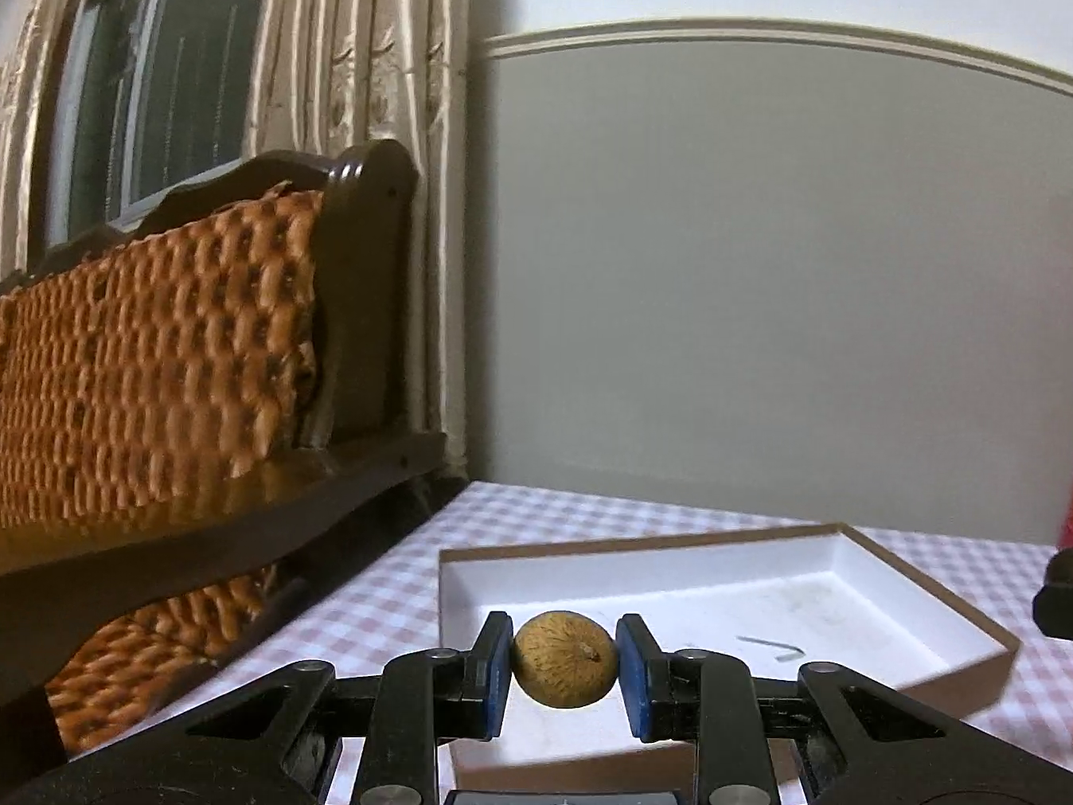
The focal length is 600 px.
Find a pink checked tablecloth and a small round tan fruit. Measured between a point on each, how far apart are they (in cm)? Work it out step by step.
Pink checked tablecloth: at (406, 572), depth ≈ 46.8 cm
Small round tan fruit: at (563, 658), depth ≈ 13.3 cm
Gap across the image ≈ 13.3 cm
Depth gap = 46.8 - 13.3 = 33.5 cm
Distance = √(gap across the image² + depth gap²) = √(13.3² + 33.5²) = 36.0 cm
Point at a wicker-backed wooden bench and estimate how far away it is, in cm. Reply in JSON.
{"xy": [143, 365], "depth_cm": 61.4}
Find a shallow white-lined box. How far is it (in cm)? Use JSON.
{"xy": [917, 595], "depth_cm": 37.0}
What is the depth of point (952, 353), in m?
0.533
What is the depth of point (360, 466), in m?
0.515
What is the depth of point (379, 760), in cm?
6.9
